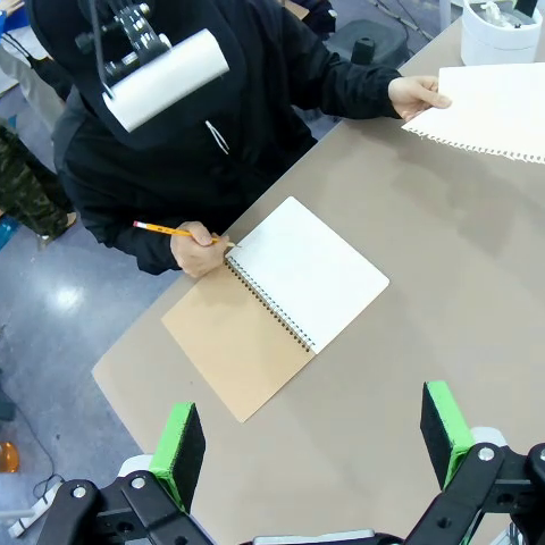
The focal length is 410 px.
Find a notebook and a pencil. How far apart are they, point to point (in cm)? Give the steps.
Notebook: at (254, 320), depth: about 57.8 cm
Pencil: at (153, 227), depth: about 59.3 cm
Difference across the image: about 20.4 cm
Depth difference = 59.3 - 57.8 = 1.5 cm
Total distance = sqrt(difference across the image^2 + depth difference^2) = sqrt(20.4^2 + 1.5^2) = 20.5 cm
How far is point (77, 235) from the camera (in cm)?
189.5
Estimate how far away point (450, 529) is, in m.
0.07
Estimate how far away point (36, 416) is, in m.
1.60
